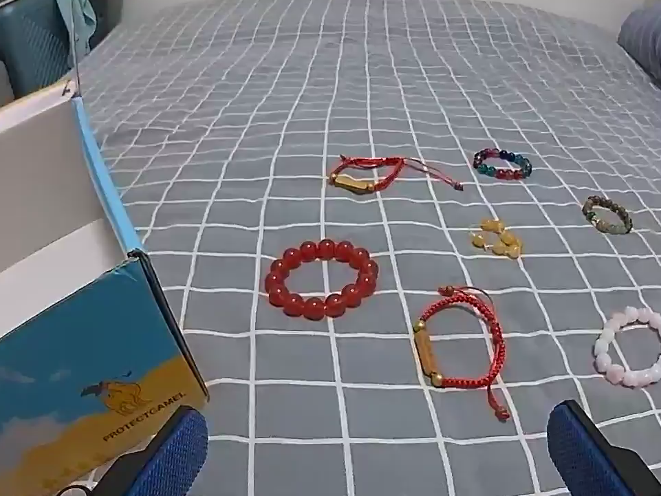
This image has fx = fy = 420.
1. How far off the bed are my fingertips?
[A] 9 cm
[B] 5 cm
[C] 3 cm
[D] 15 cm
A
